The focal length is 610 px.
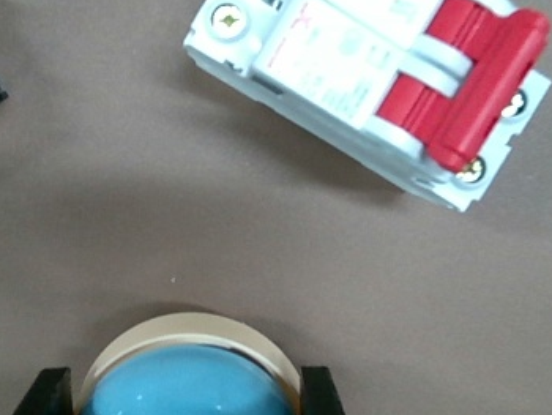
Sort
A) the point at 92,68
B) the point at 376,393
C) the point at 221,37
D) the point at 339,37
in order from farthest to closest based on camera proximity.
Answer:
the point at 376,393 → the point at 92,68 → the point at 221,37 → the point at 339,37

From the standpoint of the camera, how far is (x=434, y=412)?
0.19 metres

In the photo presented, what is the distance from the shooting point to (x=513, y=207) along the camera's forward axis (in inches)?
7.38

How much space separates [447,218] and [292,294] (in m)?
0.05

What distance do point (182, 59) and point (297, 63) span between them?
0.07 meters

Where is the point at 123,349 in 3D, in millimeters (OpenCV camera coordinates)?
(-39, 36, 155)

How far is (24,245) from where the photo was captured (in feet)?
0.57

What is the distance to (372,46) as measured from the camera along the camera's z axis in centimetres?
11.3

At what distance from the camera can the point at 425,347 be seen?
19.0 cm

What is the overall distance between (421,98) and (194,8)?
0.09 m

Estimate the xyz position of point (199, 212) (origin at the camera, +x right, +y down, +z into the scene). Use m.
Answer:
(-0.023, 0.001, 0.179)

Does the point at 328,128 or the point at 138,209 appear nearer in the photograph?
the point at 328,128

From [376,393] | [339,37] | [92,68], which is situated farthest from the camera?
[376,393]

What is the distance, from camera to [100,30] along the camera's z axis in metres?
0.17

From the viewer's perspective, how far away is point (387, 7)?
113 mm

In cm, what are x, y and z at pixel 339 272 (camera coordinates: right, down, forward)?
(1.9, 1.9, 18.5)

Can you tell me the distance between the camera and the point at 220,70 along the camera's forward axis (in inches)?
6.05

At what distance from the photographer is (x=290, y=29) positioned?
11.3 centimetres

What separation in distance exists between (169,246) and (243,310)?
29 mm

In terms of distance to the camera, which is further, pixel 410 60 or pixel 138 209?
pixel 138 209

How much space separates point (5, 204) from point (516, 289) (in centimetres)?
15.4

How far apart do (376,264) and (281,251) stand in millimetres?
28

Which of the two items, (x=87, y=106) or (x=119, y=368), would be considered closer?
(x=119, y=368)
